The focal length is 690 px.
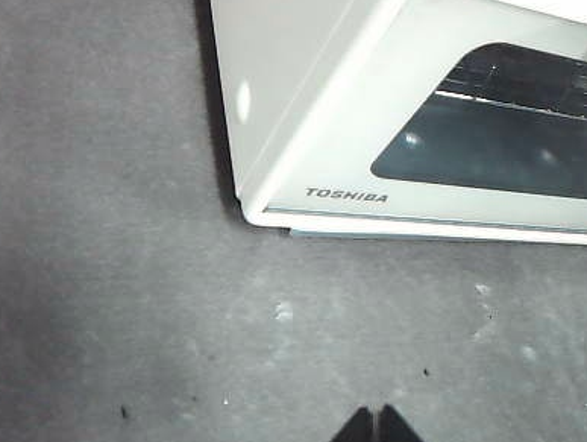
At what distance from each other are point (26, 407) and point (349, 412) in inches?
5.35

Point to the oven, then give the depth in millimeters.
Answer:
(334, 59), 236 millimeters

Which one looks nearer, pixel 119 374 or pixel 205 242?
pixel 119 374

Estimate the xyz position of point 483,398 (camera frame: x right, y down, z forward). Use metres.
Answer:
(0.099, 0.093, 0.349)

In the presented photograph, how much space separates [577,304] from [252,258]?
209mm

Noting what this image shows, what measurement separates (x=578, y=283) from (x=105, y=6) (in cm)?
31.8

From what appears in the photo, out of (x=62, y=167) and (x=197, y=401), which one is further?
(x=62, y=167)

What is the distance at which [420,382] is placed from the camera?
1.117ft

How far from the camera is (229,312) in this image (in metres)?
0.324

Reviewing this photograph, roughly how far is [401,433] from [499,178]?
0.227 metres

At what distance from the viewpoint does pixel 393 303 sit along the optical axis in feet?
1.179

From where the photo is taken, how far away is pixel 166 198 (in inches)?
13.46

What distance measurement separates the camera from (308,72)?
25.3cm

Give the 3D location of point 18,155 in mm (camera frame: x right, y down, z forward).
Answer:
(-120, -28, 326)

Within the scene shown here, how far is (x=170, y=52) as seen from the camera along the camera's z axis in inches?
15.30

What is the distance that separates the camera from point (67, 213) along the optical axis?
32.0 cm

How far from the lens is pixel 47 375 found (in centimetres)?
28.2

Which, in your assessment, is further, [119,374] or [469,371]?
[469,371]
